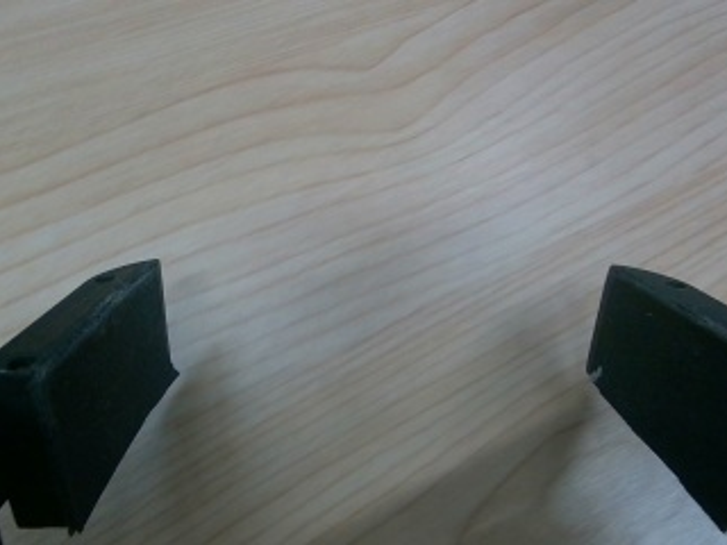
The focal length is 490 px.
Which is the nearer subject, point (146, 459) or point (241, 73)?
point (146, 459)

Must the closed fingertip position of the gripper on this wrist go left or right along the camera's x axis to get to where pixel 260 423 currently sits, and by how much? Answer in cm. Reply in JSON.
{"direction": "left", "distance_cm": 2.4}

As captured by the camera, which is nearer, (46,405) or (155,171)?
(46,405)

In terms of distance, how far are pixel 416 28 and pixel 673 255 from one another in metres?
0.099

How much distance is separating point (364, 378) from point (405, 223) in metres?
0.040

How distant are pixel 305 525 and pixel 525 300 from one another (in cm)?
6.7

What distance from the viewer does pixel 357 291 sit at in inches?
4.51

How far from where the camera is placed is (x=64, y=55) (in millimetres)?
146

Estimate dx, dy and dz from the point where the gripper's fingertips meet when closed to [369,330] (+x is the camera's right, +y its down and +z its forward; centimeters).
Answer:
(-0.2, 0.5, -0.3)

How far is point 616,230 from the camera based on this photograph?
0.124 meters

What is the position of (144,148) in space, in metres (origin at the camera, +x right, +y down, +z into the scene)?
(-0.060, -0.034, 0.131)

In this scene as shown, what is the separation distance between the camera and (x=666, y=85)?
0.147m

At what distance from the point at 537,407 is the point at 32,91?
0.160 meters

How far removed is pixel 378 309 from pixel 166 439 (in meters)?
0.052

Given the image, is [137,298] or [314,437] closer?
[137,298]

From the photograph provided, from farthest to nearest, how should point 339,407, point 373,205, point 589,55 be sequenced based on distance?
point 589,55 → point 373,205 → point 339,407

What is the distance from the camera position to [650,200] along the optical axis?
12.9cm

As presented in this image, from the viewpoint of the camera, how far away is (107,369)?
0.231 feet

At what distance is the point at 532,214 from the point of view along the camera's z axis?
0.412ft

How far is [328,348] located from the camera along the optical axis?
108 mm

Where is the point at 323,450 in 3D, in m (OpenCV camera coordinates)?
(-0.008, 0.036, 0.099)

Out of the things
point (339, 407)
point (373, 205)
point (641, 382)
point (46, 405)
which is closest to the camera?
point (46, 405)

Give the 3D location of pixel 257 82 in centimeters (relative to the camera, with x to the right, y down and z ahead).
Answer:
(-3.1, -5.6, 14.3)

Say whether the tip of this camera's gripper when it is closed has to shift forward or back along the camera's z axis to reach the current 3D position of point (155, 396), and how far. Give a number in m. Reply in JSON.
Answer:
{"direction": "back", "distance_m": 0.020}

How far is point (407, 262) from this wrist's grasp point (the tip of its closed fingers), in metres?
0.013

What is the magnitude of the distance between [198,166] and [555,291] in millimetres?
95

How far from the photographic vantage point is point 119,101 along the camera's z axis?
13.9cm
